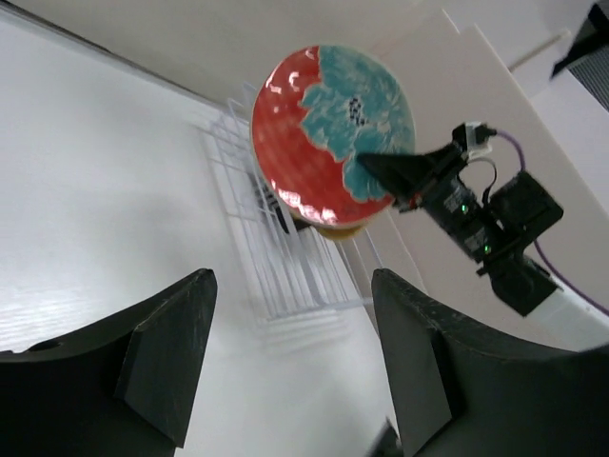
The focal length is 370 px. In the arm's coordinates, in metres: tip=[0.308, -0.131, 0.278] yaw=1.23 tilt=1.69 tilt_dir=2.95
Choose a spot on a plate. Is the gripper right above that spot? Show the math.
Plate: pixel (328, 124)
Spot straight below the gripper: (2, 442)
Error right in the picture ≈ 0.084 m
Error up in the picture ≈ 0.327 m
Picture right, in the arm's axes = (cos(yaw), sin(yaw)) = (cos(1.23), sin(1.23)) = (0.334, 0.942)
Picture up, in the arm's axes = (-sin(yaw), cos(yaw)) = (-0.942, 0.334)
Move = error right × picture right + error up × picture up = 0.084 × (0.334, 0.942) + 0.327 × (-0.942, 0.334) = (-0.280, 0.188) m
Target = tip + move = (0.308, -0.131) + (-0.280, 0.188) = (0.028, 0.057) m
Length of the move = √((-0.280)² + 0.188²) = 0.337 m
Lined up (within 0.02 m)? 0.337 ≥ 0.02, so no
